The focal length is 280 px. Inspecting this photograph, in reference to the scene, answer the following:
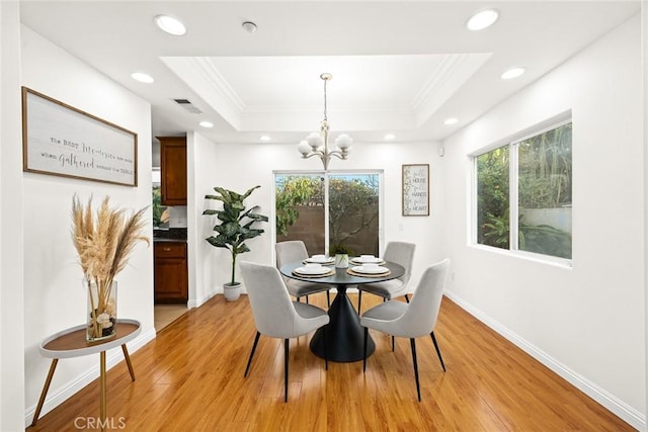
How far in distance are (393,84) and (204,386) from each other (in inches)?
132

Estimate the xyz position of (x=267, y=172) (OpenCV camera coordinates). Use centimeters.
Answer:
(-89, -69, 445)

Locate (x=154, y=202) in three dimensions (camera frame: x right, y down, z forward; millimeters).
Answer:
(-2814, -218, 4668)

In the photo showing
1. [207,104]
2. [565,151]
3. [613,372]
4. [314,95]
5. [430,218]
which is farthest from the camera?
[430,218]

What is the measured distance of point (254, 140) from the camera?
13.9ft

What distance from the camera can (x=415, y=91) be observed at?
331cm

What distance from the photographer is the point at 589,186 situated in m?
1.96

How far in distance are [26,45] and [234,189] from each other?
2.85 metres

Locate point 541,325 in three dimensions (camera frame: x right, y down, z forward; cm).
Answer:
(185, 93, 239)

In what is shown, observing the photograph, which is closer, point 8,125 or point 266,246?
point 8,125

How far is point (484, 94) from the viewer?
268 centimetres

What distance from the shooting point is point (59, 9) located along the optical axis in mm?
1542

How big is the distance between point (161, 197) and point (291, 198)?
1.88m

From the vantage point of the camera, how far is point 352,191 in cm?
457

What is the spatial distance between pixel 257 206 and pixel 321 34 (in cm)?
294

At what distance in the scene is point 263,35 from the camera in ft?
5.78

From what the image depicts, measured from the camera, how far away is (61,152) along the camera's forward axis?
1915mm

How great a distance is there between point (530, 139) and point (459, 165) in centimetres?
118

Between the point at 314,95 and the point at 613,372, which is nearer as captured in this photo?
the point at 613,372

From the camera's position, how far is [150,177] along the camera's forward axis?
9.37ft

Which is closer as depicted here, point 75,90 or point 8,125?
point 8,125

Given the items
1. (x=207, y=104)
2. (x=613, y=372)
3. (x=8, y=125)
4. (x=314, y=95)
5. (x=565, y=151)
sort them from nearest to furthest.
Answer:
(x=8, y=125) < (x=613, y=372) < (x=565, y=151) < (x=207, y=104) < (x=314, y=95)

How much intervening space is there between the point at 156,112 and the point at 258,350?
2.76 meters
